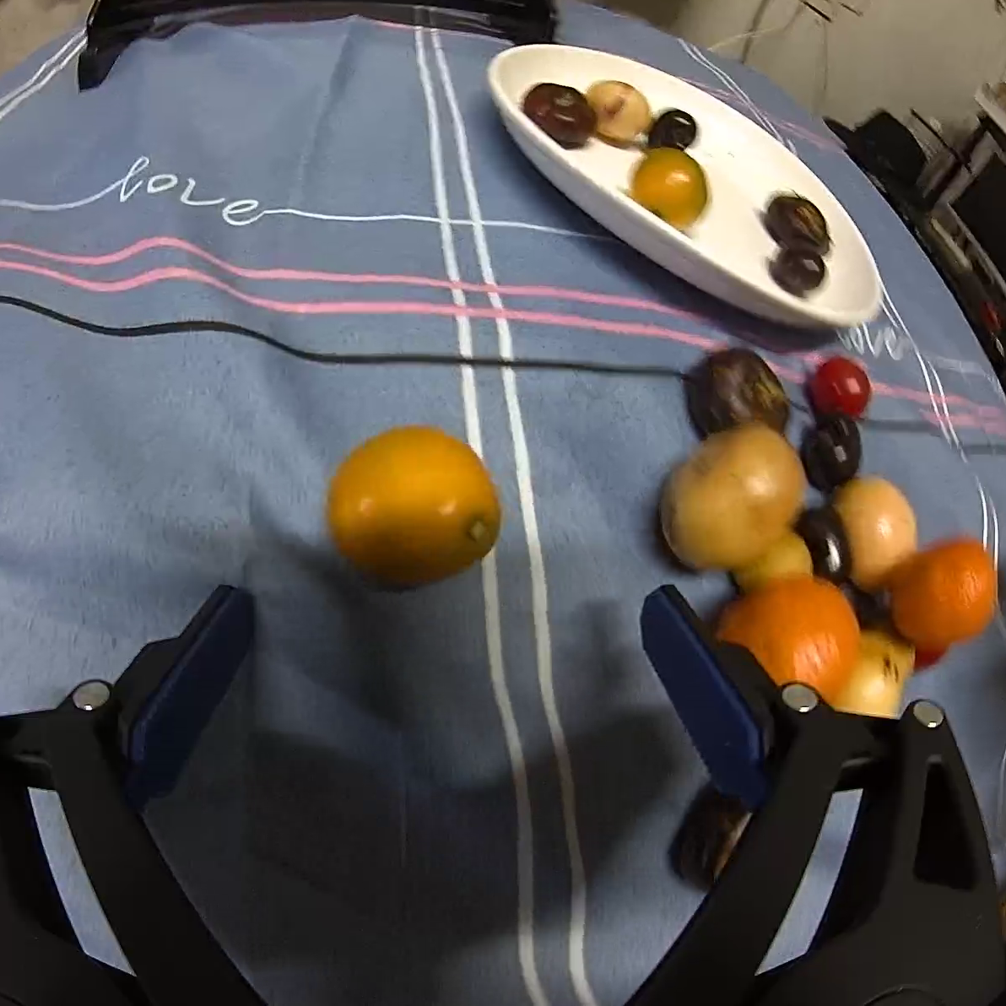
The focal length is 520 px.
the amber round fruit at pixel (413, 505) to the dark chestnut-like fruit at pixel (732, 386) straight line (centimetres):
12.2
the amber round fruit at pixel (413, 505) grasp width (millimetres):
36
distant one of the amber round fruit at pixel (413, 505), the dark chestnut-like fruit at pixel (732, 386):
dark chestnut-like fruit
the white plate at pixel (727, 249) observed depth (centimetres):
22.5
